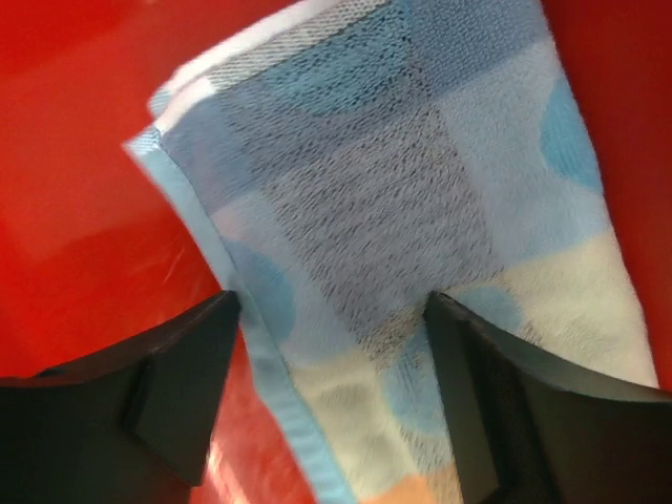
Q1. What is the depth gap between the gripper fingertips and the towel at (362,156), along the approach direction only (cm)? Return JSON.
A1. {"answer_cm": 2.8}

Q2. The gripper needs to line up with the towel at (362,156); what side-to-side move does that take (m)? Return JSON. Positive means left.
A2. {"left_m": -0.011}

